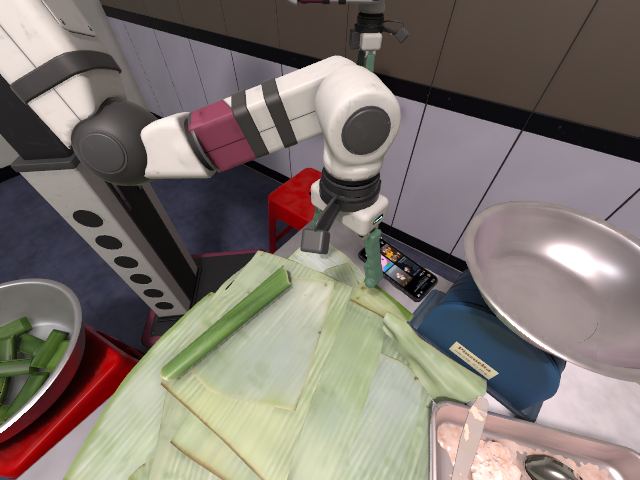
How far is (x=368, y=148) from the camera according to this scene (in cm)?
25.0

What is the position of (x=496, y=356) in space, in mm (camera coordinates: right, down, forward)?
(223, 147, 353)

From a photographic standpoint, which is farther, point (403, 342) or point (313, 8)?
point (313, 8)

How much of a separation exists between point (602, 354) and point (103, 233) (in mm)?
875

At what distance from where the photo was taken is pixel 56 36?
0.225 meters

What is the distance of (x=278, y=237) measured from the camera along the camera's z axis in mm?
1359

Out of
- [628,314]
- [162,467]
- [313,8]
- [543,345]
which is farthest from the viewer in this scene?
[313,8]

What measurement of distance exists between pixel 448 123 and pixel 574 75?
34.3 cm

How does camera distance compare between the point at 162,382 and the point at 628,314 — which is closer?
the point at 628,314

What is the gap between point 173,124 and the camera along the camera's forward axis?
0.878 ft

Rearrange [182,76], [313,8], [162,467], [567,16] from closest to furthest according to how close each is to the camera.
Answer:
[162,467]
[567,16]
[313,8]
[182,76]

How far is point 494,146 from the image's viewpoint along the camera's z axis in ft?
3.188

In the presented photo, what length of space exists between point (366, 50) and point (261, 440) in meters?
0.803

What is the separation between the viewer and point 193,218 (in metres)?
1.654

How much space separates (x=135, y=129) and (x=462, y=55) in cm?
98.2

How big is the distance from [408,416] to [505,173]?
0.956 m

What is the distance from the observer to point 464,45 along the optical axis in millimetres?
851

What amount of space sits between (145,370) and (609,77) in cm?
121.4

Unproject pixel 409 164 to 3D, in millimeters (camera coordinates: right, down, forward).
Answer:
(389, -328, 1215)

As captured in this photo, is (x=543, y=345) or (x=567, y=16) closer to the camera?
(x=543, y=345)

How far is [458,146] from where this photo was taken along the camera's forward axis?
3.425 feet

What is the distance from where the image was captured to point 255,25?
124.6 centimetres

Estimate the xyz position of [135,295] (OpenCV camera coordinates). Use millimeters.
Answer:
(-870, 262, 1317)
